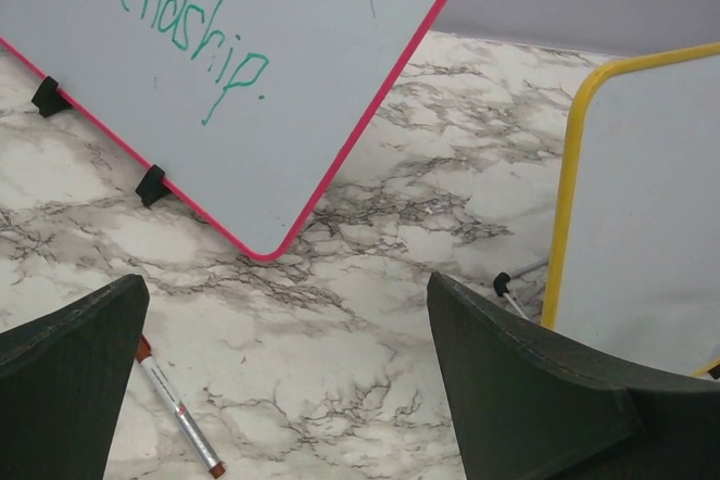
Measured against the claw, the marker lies left.
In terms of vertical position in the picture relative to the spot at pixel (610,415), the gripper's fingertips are further up.
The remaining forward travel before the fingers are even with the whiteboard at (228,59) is 26 centimetres.
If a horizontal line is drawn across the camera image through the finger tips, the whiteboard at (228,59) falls above it.
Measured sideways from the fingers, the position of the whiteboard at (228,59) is 5 centimetres left.
